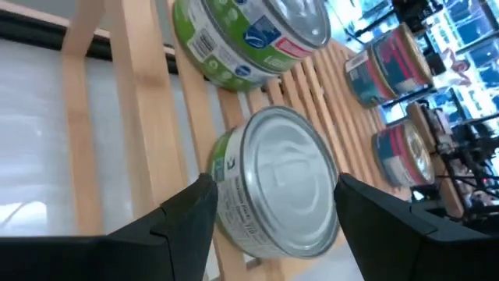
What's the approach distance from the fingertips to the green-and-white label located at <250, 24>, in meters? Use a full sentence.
In the pointing direction, the distance still to close between the jaws and the green-and-white label located at <250, 24> is 0.048 meters.
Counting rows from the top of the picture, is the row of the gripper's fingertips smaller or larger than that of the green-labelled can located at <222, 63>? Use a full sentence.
The row number is larger for the gripper's fingertips.
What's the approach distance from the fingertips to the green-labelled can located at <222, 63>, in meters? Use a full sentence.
In the pointing direction, the distance still to close between the jaws and the green-labelled can located at <222, 63> is 0.062 meters.
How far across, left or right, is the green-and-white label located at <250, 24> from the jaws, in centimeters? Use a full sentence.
The lateral move that lines the hand up with the green-and-white label located at <250, 24> is 1.1 centimeters left.
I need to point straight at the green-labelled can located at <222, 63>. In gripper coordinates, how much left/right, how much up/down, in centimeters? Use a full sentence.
In gripper coordinates, pointing the fingers straight at the green-labelled can located at <222, 63> calls for a shift of 2.8 centimeters left and 4.8 centimeters up.
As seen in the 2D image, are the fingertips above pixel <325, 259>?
Yes.
